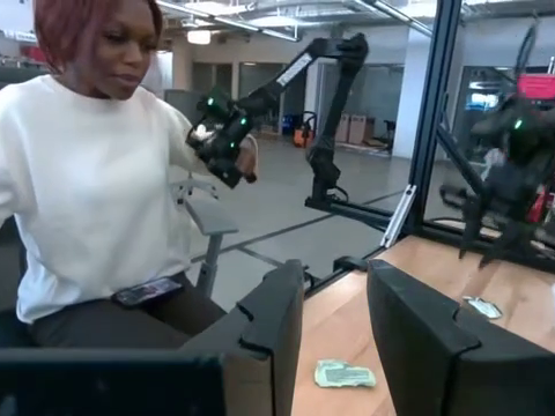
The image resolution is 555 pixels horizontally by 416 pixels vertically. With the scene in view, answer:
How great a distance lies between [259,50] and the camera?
199.50 inches

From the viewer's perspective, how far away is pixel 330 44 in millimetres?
734

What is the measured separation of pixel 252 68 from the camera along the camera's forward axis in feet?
16.783

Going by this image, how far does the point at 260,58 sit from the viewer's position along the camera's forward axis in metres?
5.089

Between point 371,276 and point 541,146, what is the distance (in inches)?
20.50

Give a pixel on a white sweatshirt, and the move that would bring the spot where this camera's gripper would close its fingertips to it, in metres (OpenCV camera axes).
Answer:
[74,173], offset (-0.343, -0.074, 0.508)

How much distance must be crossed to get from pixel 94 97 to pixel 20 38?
471.3cm

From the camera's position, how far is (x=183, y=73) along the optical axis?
511.1 centimetres

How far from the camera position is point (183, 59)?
509.1cm

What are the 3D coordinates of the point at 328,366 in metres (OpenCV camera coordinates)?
(0.052, 0.158, 0.369)

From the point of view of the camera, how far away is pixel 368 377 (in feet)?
1.175

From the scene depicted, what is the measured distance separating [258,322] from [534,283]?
2.205 feet

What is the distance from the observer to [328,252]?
2.870 m

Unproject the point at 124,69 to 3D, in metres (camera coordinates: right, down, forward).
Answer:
(-0.241, -0.218, 0.600)

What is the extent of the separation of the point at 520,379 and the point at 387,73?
206.67 inches

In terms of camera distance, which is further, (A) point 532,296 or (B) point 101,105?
(B) point 101,105

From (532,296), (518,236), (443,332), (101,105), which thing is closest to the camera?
(443,332)

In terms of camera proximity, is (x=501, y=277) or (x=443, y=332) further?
(x=501, y=277)
